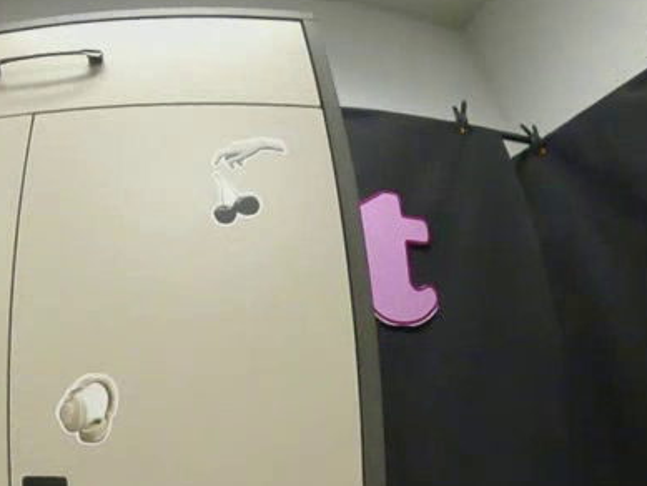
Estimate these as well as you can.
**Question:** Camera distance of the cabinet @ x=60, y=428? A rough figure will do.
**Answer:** Measured from the camera, the cabinet @ x=60, y=428 is 12 in away.

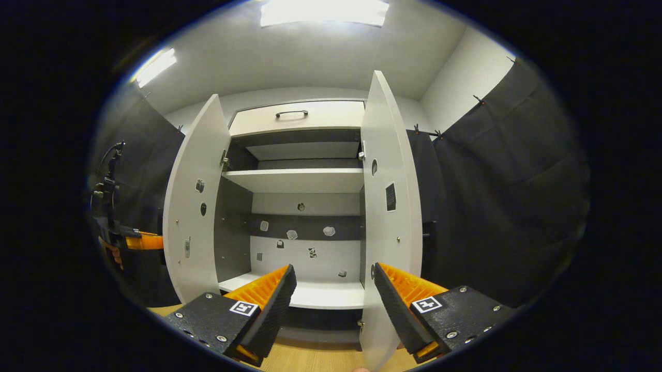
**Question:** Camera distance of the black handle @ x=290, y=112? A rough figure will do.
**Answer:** Measured from the camera, the black handle @ x=290, y=112 is 8 in away.

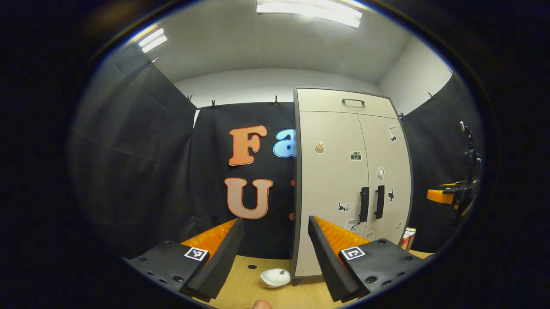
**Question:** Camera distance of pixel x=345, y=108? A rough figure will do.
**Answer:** Measured from the camera, pixel x=345, y=108 is 20 in away.

